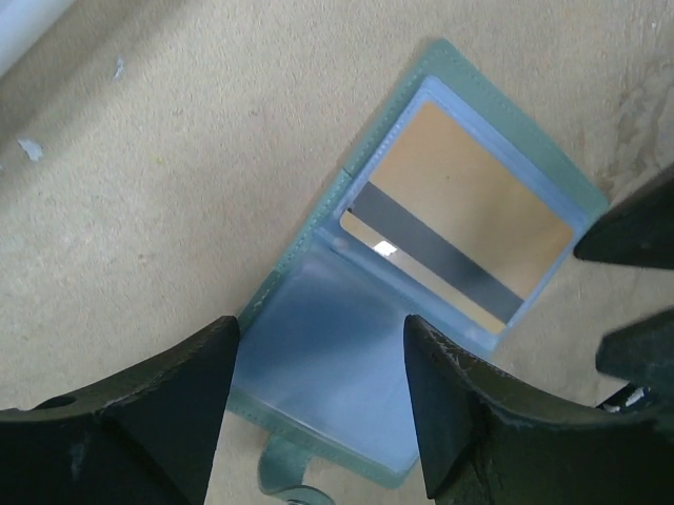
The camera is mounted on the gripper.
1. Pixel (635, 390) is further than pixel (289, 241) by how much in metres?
around 0.063m
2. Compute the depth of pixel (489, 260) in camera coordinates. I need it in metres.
around 0.172m
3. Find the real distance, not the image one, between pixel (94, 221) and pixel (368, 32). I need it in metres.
around 0.112m
